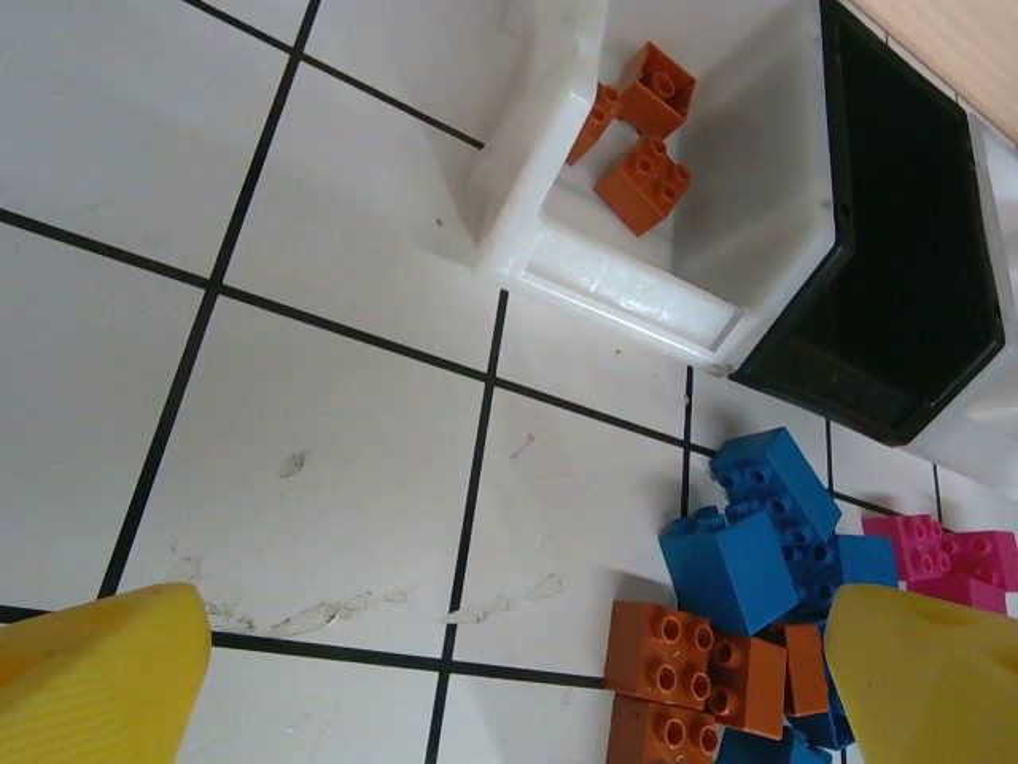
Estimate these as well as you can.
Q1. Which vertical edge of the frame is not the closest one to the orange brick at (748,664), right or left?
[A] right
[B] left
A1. [B] left

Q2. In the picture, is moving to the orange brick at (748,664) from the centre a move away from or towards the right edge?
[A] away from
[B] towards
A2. [B] towards

